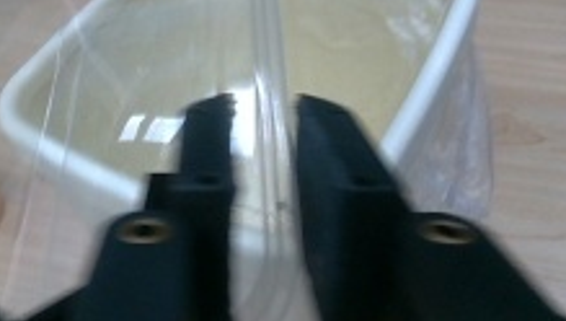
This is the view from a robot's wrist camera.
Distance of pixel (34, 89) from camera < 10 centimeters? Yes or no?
No.
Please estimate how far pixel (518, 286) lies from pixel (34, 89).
Approx. 20.3 centimeters.
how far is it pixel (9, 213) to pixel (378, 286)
Approx. 32.9 centimeters.
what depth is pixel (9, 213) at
Approx. 35.0 centimeters.
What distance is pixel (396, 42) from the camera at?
Approx. 26.6 centimeters.
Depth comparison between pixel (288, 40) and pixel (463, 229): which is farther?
Pixel (288, 40).
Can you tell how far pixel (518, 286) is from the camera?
Approx. 6.7 centimeters.
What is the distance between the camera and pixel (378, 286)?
Approx. 8.3 centimeters.
